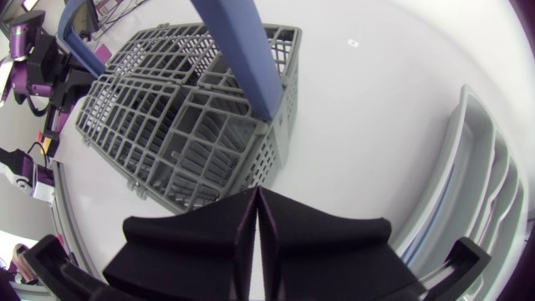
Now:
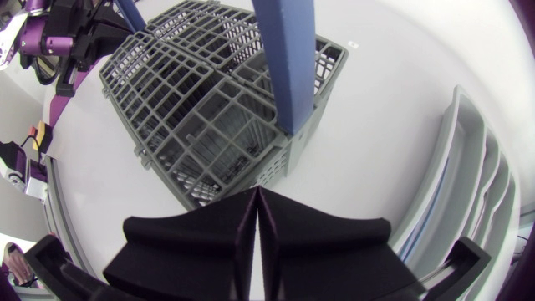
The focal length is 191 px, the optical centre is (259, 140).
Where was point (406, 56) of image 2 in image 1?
[411, 53]
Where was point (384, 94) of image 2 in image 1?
[385, 95]
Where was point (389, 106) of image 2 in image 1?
[391, 108]
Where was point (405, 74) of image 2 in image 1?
[408, 73]
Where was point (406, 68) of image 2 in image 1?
[410, 66]
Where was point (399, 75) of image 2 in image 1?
[403, 74]
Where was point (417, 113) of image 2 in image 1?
[421, 115]
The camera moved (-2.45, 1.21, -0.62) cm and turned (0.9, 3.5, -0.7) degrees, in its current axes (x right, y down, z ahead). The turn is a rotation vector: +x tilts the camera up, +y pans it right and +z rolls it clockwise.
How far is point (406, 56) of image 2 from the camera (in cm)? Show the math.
Same point in image 1: (411, 53)
Lens distortion: too large to triangulate
Estimated depth ≈ 26.2 cm
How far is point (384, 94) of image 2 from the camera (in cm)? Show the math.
Same point in image 1: (385, 95)
Lens distortion: too large to triangulate
Estimated depth ≈ 23.5 cm
